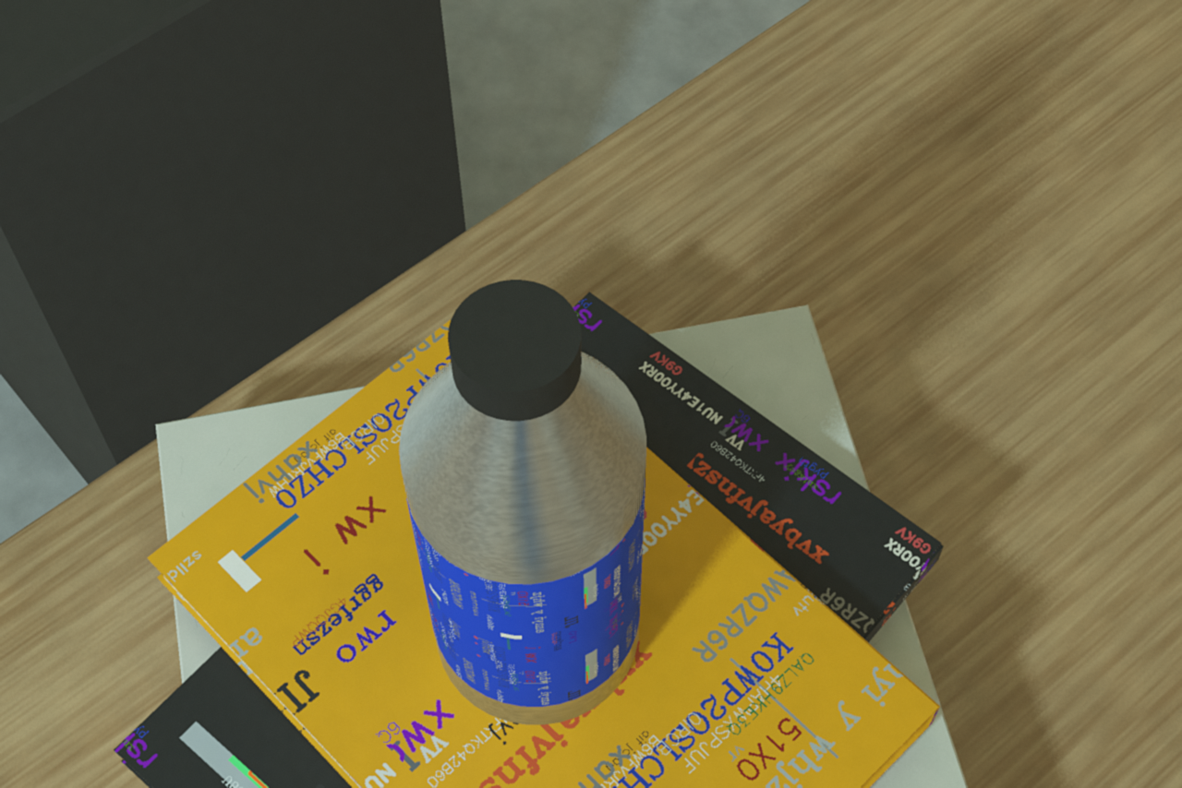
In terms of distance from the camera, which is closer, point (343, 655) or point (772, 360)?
point (343, 655)

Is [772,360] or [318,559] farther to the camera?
[772,360]

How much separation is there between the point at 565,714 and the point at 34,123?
2.097 ft

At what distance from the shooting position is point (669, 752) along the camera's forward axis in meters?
0.524

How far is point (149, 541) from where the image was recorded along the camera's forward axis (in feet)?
2.120

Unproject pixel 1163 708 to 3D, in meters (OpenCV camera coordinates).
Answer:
(0.196, 0.107, 0.611)

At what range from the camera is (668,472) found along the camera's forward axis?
0.572m

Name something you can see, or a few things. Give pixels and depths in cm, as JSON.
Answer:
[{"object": "book", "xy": [387, 695], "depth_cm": 53.4}]

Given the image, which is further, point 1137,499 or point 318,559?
point 1137,499

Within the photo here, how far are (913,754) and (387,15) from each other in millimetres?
756

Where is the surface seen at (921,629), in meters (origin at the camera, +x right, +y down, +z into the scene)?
(0.116, 0.083, 0.627)

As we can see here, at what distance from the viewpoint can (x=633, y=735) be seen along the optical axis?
1.728ft

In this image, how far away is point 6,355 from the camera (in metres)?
1.515

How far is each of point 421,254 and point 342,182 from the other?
0.491 ft

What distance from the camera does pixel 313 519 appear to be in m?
0.564

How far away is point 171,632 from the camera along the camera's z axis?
628 millimetres

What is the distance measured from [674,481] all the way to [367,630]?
10.8 centimetres

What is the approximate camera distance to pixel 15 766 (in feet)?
1.980
